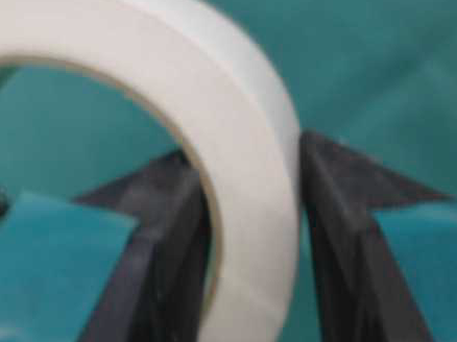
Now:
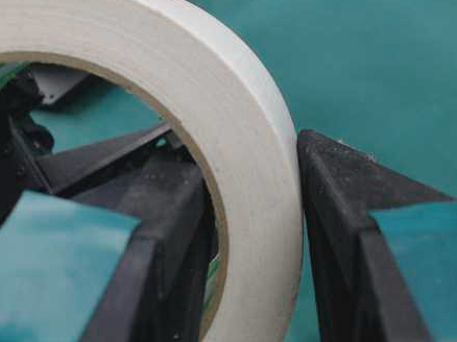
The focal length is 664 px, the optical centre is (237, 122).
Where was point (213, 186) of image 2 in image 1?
moved
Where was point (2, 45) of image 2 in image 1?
moved
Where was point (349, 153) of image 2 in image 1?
on the gripper
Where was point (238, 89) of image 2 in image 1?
moved
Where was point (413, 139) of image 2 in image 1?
[281, 32]
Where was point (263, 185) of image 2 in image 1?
moved
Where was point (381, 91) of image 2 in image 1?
out of view
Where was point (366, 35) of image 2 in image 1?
out of view
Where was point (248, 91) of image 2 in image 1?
moved
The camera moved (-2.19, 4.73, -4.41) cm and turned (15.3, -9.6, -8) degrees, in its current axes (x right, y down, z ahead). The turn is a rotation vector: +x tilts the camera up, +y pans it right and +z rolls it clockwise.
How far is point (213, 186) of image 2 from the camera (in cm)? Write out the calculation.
Match in image 1: it moved, so can't triangulate
Depth ≈ 12.3 cm
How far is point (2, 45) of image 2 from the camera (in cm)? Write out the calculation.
Match in image 1: it moved, so can't triangulate
Depth ≈ 12.0 cm
